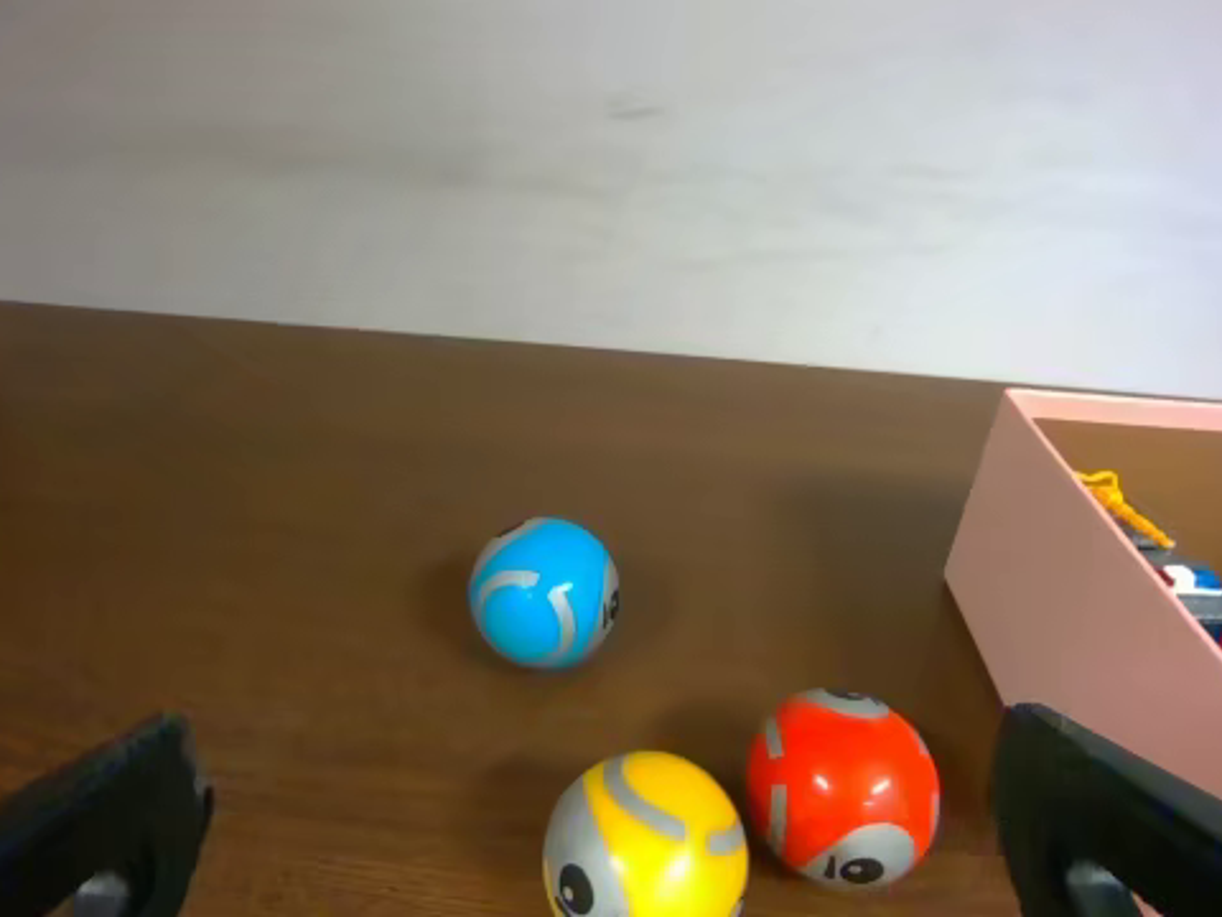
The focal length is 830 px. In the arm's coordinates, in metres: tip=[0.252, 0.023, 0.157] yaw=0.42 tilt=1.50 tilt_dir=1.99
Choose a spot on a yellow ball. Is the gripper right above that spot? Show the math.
Yellow ball: at (645, 857)
Where the gripper would land: below the picture
Gap right in the picture ~ 0.017 m
Gap up in the picture ~ 0.071 m
Picture right, in the arm's axes = (cos(yaw), sin(yaw)) = (cos(0.42), sin(0.42)) = (0.913, 0.408)
Picture up, in the arm's axes = (-sin(yaw), cos(yaw)) = (-0.408, 0.913)
Move = gap right * picture right + gap up * picture up = 0.017 * (0.913, 0.408) + 0.071 * (-0.408, 0.913) = (-0.013, 0.072) m
New position = tip + move = (0.252, 0.023) + (-0.013, 0.072) = (0.239, 0.095) m
Distance to move = sqrt((-0.013)**2 + 0.072**2) = 0.073 m
Lined up (within 0.02 m)? 0.073 >= 0.02, so no
